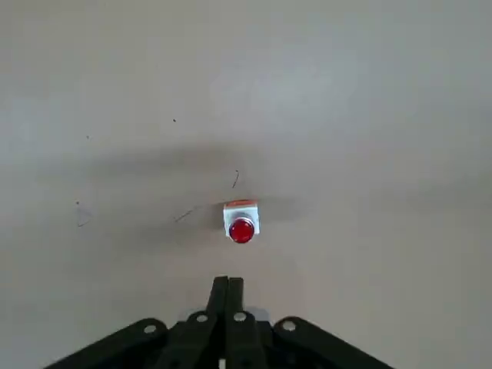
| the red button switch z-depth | 29 cm. |
